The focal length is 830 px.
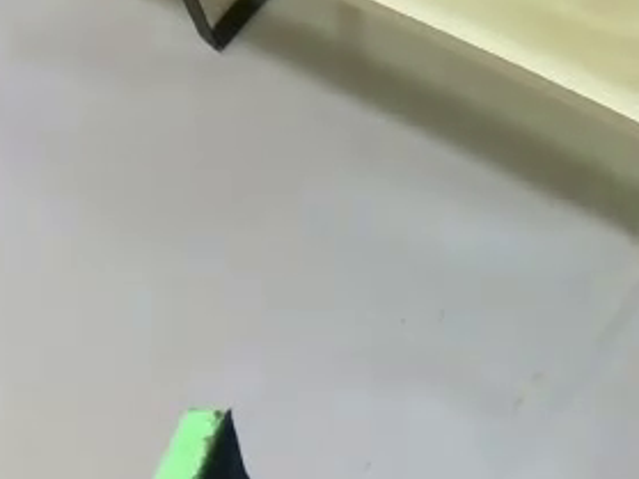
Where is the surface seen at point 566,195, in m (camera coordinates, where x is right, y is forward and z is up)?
(0.178, 0.577, 0.031)

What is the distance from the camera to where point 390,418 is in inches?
21.20

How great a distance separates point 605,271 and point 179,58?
1.286 ft

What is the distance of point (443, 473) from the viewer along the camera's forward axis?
517mm

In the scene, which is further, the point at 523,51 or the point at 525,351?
the point at 525,351

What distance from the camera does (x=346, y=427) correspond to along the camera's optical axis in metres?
0.542

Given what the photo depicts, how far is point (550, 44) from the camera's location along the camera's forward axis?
1.460ft

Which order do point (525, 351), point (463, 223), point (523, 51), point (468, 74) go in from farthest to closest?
point (468, 74), point (463, 223), point (525, 351), point (523, 51)

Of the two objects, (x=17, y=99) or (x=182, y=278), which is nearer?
(x=182, y=278)

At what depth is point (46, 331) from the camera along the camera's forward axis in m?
0.612

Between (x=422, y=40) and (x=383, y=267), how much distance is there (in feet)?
0.653

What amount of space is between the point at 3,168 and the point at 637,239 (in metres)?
0.519

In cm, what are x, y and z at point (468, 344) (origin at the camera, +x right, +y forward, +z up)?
(9.9, 54.8, -7.2)

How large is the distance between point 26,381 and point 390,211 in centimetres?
30.4

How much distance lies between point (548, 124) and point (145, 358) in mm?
346

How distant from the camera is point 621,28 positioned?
0.441m

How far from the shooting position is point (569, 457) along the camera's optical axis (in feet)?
1.657

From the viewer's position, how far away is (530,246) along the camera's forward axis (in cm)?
56.7

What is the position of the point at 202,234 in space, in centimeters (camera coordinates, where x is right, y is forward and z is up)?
(-8.8, 61.9, 0.3)

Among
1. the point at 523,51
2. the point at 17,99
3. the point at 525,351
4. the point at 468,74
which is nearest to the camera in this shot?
the point at 523,51

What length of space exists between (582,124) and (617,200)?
0.223ft

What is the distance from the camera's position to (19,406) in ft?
1.939

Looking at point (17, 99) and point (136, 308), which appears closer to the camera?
point (136, 308)
